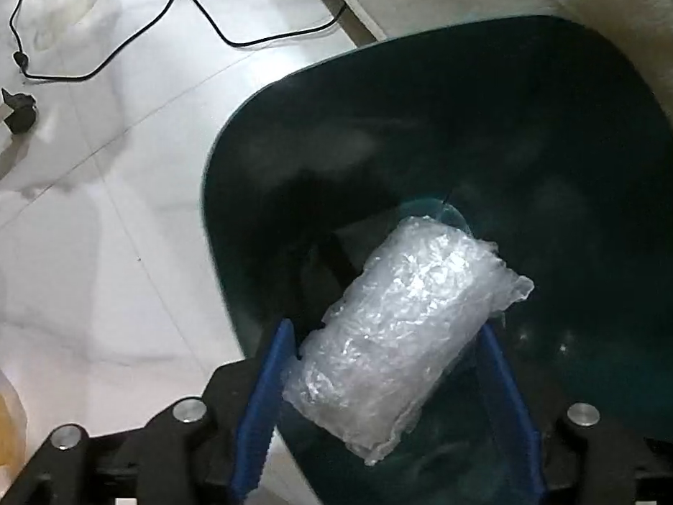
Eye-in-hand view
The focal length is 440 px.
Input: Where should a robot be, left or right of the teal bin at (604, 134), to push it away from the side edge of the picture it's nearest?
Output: right
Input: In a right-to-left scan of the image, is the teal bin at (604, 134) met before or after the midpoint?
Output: before
